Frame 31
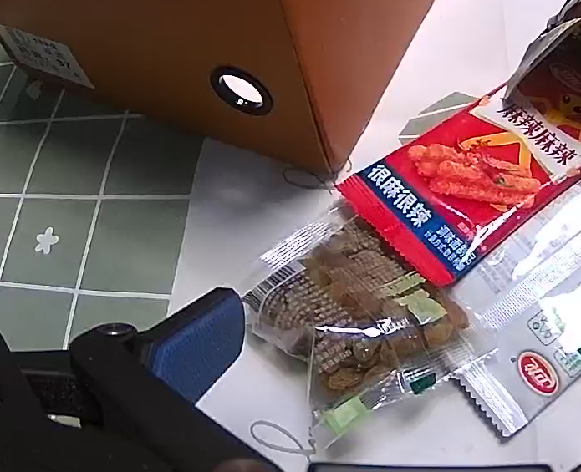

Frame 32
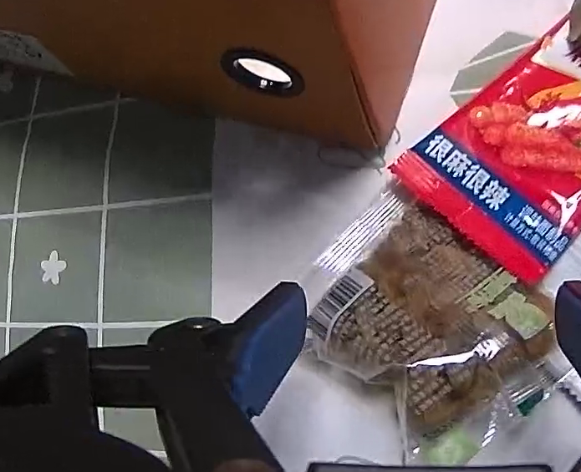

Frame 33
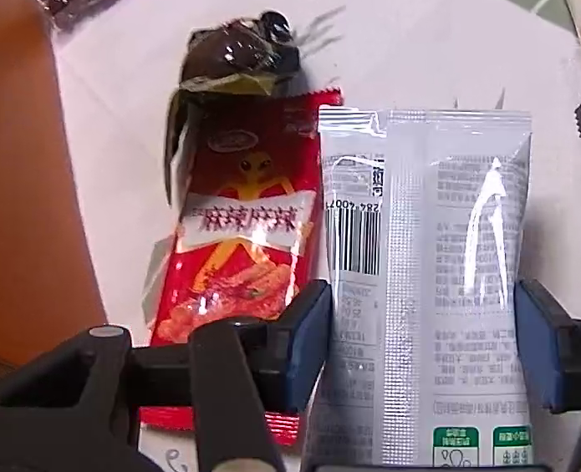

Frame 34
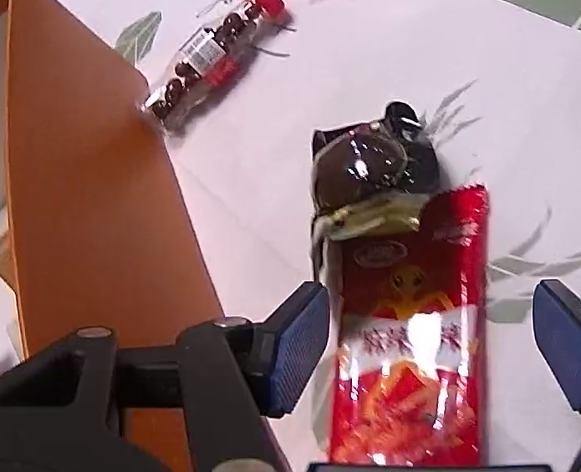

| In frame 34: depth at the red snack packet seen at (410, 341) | 22.3 cm. |
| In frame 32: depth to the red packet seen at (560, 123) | 19.4 cm. |
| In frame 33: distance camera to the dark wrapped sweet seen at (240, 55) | 24.5 cm. |
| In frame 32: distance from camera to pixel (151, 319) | 23.0 cm. |
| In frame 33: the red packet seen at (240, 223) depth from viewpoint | 23.2 cm. |
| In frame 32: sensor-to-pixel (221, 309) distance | 22.3 cm. |
